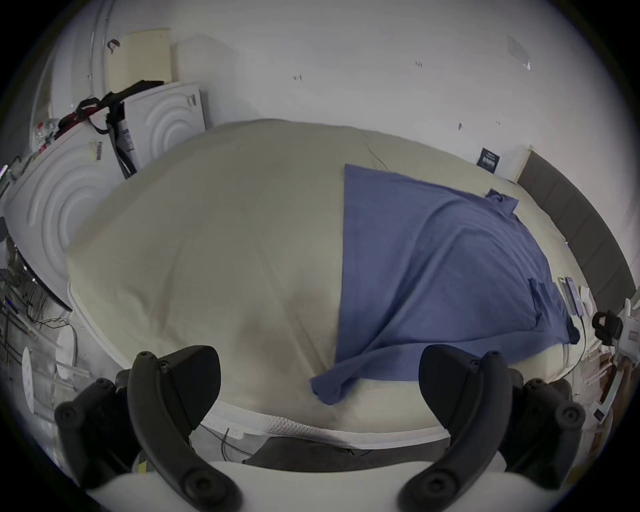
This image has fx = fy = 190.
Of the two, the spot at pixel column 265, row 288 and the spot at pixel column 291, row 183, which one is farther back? spot at pixel column 291, row 183
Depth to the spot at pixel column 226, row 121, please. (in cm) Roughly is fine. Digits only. 98
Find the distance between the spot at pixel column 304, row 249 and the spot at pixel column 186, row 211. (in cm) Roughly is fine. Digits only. 31
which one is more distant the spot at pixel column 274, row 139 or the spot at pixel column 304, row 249 spot at pixel column 274, row 139
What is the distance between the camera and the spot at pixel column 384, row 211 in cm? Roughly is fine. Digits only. 38
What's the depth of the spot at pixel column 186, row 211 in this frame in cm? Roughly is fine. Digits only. 36
